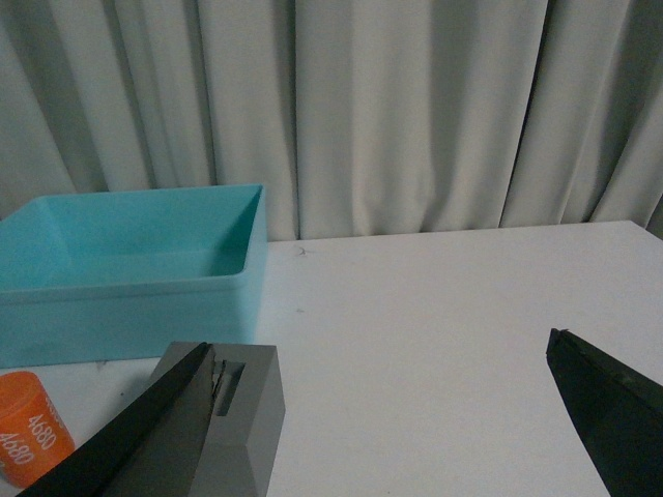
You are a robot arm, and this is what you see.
Q1. What move do the gripper fingers need, in their own frame, to reach the orange cylinder (mm)? Reply in plain English.
A1. To get to the orange cylinder: 228 millimeters left, 201 millimeters down and 116 millimeters forward.

